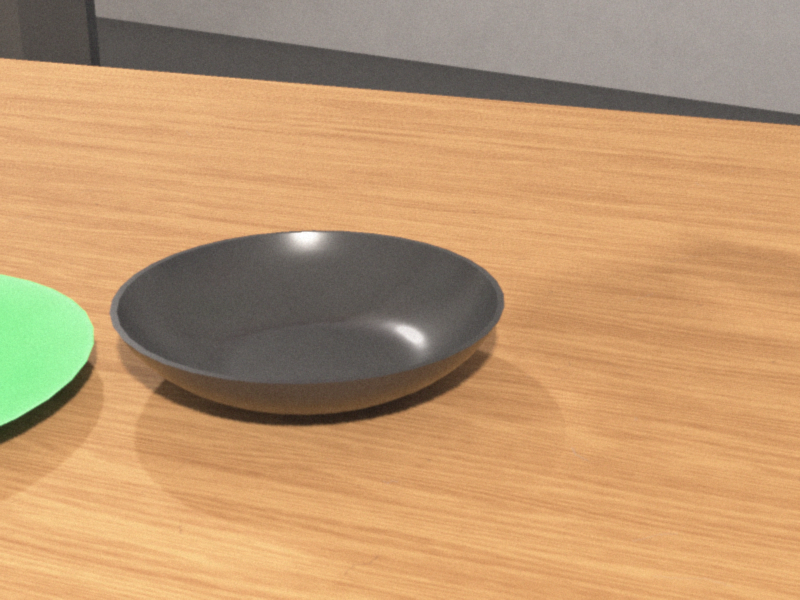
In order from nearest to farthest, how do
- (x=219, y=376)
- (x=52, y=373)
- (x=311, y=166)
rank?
(x=219, y=376) < (x=52, y=373) < (x=311, y=166)

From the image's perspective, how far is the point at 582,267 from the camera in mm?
687

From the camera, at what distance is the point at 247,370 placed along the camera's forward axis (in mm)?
562

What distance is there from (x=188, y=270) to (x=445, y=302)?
12.2cm

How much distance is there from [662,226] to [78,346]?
35.5 centimetres

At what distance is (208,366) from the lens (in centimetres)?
56.6

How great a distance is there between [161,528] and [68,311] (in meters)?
0.170

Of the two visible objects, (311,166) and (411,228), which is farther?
(311,166)

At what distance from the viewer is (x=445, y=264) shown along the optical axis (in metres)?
0.606

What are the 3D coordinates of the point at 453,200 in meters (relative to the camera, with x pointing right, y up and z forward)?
(0.033, 0.061, 0.791)

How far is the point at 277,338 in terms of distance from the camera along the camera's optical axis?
1.946ft

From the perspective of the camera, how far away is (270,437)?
515 mm

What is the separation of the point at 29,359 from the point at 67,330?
2.3 centimetres

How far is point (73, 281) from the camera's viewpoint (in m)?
0.669

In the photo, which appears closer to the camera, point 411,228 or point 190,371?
point 190,371

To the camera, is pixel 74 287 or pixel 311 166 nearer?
pixel 74 287

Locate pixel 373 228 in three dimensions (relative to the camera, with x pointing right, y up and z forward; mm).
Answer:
(-15, 41, 744)

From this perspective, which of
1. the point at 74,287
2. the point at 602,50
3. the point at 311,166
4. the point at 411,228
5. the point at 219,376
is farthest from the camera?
the point at 602,50

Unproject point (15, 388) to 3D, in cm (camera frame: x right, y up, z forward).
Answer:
(-15.9, -3.7, 53.1)

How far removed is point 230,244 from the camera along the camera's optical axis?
622 mm

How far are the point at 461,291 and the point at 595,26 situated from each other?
12.176 feet

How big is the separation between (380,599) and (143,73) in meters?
0.783

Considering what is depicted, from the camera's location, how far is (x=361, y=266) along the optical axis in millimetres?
628
